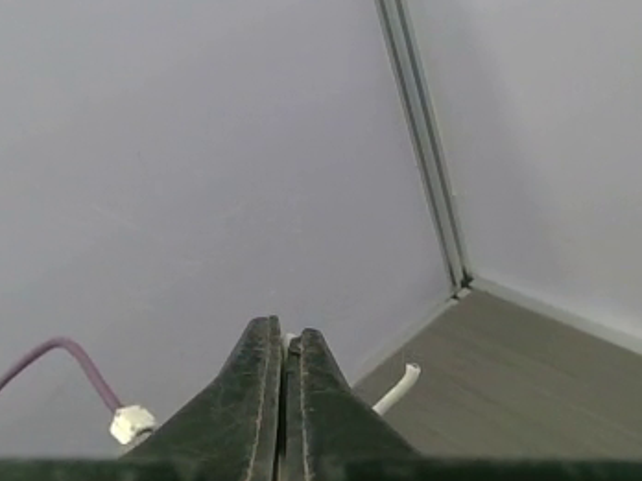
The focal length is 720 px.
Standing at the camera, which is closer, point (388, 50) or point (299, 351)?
point (299, 351)

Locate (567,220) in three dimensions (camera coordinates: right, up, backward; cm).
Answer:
(31.1, 2.6, -92.5)

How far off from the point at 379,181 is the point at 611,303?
1.134ft

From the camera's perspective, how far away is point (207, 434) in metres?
0.087

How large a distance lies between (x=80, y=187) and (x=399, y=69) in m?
0.454

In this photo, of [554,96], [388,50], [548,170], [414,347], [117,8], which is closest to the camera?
[117,8]

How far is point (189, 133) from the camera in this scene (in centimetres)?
82.9

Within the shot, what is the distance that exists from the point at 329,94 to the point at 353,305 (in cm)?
30.8

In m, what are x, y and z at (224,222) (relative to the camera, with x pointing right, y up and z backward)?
(-0.120, 0.023, -0.888)

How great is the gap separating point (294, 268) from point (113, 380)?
10.84 inches

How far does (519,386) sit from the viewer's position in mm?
914

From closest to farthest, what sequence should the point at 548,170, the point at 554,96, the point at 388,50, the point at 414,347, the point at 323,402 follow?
1. the point at 323,402
2. the point at 554,96
3. the point at 548,170
4. the point at 388,50
5. the point at 414,347

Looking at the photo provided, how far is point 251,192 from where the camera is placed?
90.0cm

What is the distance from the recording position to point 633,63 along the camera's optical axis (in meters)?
0.733

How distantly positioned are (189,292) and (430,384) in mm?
342

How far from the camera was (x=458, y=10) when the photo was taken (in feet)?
2.870

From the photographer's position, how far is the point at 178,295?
877mm

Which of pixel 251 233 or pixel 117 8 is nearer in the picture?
pixel 117 8

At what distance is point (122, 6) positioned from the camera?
745 mm

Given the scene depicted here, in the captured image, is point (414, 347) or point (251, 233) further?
point (414, 347)

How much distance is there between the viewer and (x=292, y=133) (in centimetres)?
91.2

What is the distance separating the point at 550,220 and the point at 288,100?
373mm

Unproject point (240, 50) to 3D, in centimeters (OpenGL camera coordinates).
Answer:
(-9.4, 22.0, -84.0)
